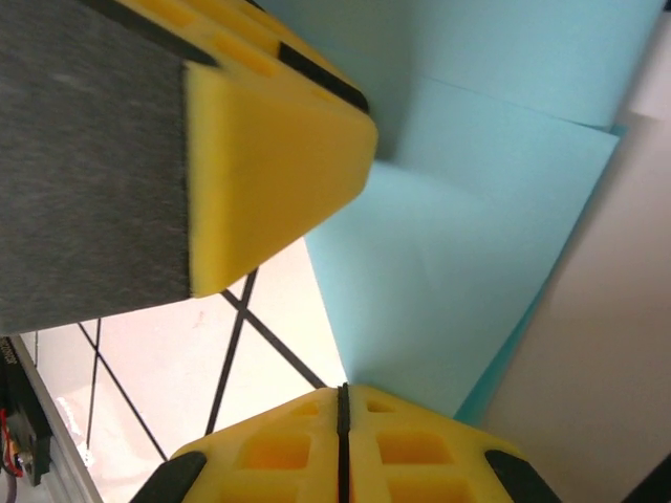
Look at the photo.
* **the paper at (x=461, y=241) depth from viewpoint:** 8 cm.
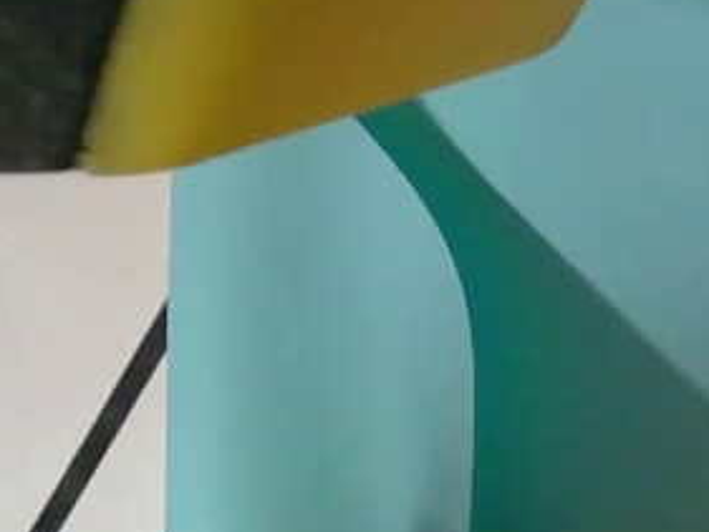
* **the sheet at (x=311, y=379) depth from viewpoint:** 11 cm.
